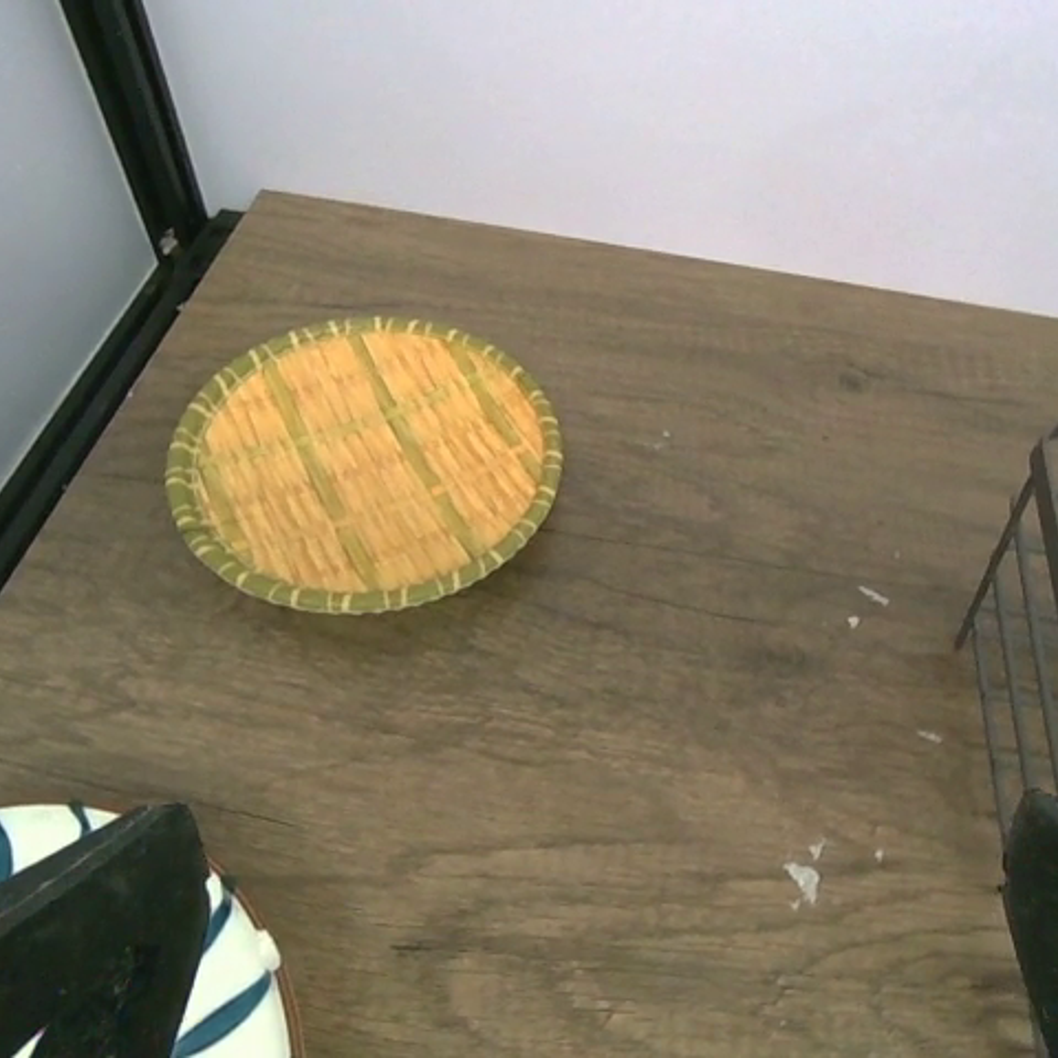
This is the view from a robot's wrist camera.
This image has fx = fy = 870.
What's the range from the camera to the orange-yellow plate at pixel (364, 463) in centimetres? Tell me briefly. Its depth is about 41.6 cm.
depth of the black frame post at pixel (128, 133)
[centimetres] Tell me briefly. I'd say 50.1 cm.
Any idea how wide the orange-yellow plate at pixel (364, 463) is in centimetres? Tell me briefly. 17.7 cm or so.
